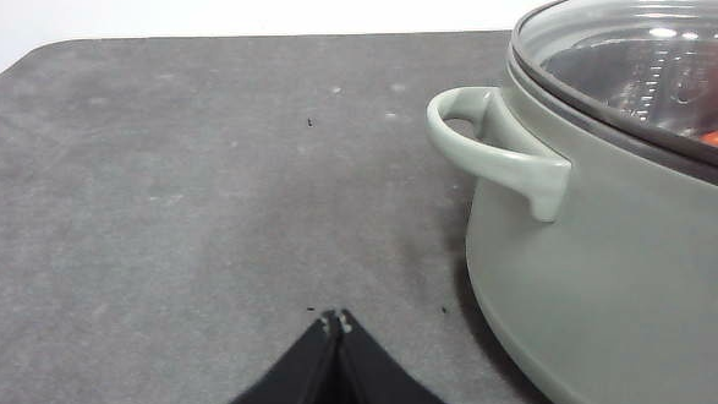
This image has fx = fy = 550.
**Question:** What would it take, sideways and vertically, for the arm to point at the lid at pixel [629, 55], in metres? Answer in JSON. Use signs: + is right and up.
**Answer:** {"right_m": 0.158, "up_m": 0.047}

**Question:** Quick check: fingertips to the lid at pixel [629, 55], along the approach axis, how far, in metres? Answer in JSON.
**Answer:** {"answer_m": 0.197}

